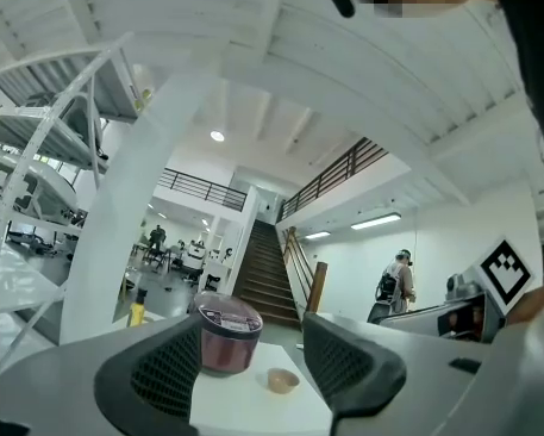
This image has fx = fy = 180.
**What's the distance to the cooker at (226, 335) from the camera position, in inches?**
16.8in

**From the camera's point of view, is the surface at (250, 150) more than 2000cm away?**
No

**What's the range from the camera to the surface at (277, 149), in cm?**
797.3cm

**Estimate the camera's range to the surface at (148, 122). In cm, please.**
86.5cm

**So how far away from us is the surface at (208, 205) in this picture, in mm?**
6555mm

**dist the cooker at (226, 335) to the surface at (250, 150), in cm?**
799.2cm

